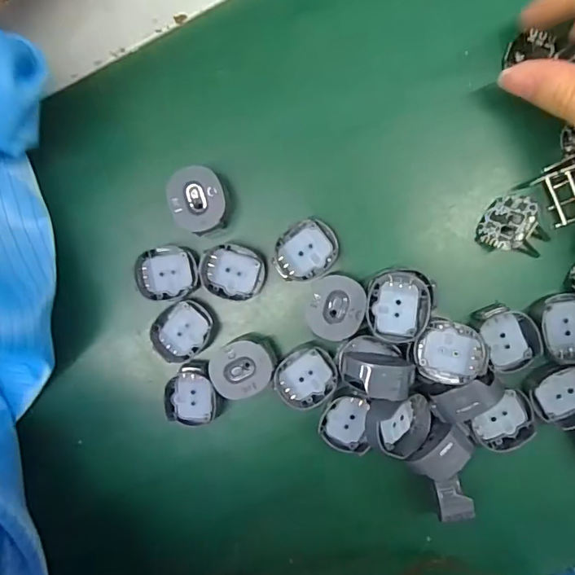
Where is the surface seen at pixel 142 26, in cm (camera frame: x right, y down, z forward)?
(-6.6, -11.9, 21.7)

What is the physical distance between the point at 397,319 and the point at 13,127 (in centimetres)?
16.5

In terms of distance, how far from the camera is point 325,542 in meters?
0.21

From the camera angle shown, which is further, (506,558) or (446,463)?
(506,558)

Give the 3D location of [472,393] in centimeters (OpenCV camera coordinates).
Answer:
(7.4, 4.2, 18.9)

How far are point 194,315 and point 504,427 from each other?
0.15 meters

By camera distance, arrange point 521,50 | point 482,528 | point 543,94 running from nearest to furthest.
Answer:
point 543,94, point 521,50, point 482,528

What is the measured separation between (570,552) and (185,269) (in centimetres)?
21.7

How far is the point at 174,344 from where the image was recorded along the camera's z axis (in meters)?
0.22

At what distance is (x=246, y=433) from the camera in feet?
0.74

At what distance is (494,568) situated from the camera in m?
0.22

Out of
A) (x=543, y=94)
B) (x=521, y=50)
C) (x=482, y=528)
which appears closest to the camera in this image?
(x=543, y=94)

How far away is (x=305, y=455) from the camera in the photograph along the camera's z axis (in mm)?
222

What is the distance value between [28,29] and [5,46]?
6.4 cm

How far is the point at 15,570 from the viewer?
7.66 inches

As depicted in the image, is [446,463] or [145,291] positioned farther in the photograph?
[145,291]

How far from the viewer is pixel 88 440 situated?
9.21 inches

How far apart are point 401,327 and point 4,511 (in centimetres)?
18.1

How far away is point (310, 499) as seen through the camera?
0.22 metres

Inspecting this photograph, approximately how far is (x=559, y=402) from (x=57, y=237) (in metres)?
0.23

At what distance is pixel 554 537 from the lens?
0.711 feet

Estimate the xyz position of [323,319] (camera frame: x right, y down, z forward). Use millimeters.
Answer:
(16, 14, 204)

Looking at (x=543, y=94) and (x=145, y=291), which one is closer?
(x=543, y=94)
